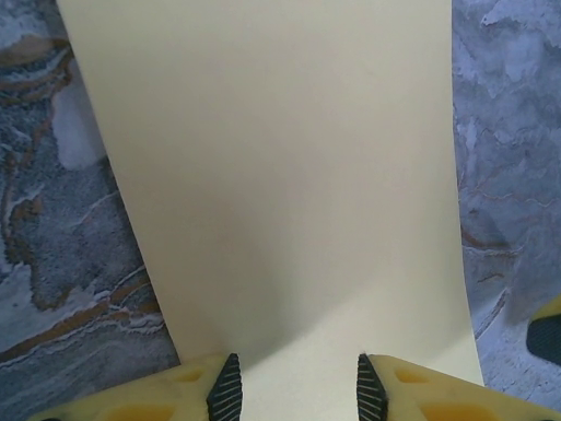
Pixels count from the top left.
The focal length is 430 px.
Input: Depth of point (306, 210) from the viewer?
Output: The camera is 9.8 cm from point (306, 210).
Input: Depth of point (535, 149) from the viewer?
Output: The camera is 15.6 cm from point (535, 149).
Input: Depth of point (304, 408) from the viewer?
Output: The camera is 10.9 cm from point (304, 408).
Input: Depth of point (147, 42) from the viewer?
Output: The camera is 7.3 cm from point (147, 42).
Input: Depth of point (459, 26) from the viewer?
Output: The camera is 12.0 cm from point (459, 26).
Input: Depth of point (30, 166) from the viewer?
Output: The camera is 6.7 cm from point (30, 166).
